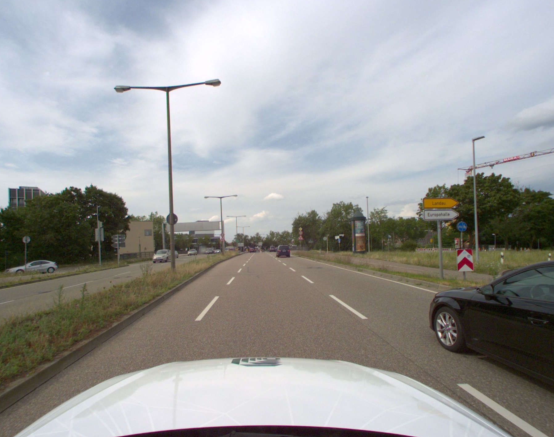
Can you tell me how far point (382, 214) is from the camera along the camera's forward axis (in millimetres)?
64023

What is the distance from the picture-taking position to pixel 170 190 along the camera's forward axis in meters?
15.4

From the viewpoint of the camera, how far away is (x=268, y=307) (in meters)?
7.20

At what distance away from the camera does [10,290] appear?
13145mm

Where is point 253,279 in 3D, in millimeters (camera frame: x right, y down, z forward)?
(-1107, 2801, 13467)

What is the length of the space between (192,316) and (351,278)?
9.08 metres

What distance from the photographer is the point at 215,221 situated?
60.1 m

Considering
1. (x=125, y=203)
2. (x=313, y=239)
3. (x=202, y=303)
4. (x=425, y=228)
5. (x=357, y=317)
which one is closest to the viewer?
(x=357, y=317)

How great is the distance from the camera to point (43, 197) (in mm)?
44589

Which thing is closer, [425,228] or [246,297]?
[246,297]

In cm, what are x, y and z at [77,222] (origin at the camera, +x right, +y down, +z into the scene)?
(-3203, 59, 4515)

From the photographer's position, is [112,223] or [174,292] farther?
[112,223]

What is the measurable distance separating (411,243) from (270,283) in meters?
62.4

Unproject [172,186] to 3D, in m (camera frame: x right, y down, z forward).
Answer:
(-5.57, -1.65, 15.52)

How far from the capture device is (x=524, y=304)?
3.21m

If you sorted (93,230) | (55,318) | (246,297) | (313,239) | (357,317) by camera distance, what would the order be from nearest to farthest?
(55,318), (357,317), (246,297), (93,230), (313,239)

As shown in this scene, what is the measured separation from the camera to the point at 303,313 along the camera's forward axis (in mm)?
6612

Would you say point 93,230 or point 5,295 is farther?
point 93,230

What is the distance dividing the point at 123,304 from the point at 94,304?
699 mm

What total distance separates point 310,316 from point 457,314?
278 cm

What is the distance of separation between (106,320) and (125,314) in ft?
2.51

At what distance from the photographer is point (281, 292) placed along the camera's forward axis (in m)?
9.73

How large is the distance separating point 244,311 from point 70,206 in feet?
142
